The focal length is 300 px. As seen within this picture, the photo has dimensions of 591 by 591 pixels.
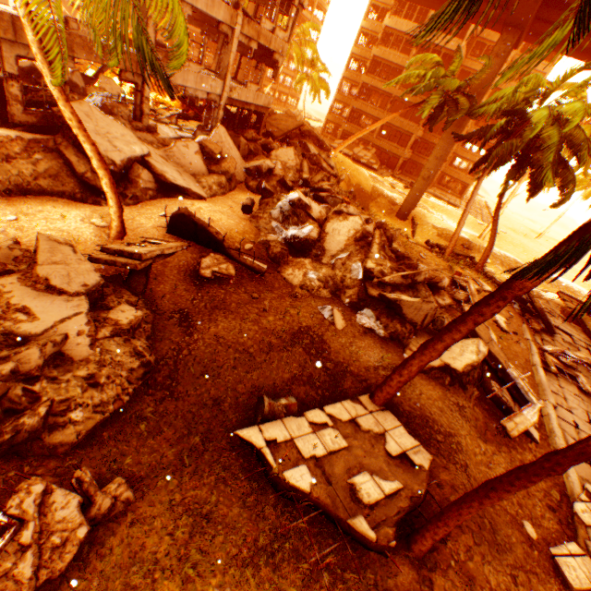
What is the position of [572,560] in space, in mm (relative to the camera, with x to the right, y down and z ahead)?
(6160, 5914, 6582)

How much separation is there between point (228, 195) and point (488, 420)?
1438 cm

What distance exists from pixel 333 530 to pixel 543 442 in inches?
337

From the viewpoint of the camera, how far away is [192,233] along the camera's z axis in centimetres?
993

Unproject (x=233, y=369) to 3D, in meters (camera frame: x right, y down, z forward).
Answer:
(-1.54, 1.83, 7.29)

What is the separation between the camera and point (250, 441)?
589cm

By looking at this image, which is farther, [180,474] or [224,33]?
[224,33]

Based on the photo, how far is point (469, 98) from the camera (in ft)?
69.4

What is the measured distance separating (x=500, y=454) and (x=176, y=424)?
8.82 m

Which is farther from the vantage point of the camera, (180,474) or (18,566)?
(180,474)

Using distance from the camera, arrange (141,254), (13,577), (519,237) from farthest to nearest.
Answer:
(519,237) → (141,254) → (13,577)

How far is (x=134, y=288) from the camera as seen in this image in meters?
8.05

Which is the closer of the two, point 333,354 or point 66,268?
point 66,268

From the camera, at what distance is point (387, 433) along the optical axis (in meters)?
6.83

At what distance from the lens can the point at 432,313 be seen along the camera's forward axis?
1057cm

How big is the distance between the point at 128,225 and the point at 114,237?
89 cm

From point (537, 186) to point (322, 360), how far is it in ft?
67.1

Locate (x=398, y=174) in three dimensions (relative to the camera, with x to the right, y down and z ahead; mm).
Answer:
(15778, -18608, 45281)

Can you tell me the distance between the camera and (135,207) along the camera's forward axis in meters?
10.9

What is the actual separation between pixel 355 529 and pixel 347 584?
72 cm

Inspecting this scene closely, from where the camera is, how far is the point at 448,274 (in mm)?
16203

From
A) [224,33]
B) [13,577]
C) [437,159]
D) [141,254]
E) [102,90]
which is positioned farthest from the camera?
[437,159]

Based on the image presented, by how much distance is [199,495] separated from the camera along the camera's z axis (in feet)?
16.4
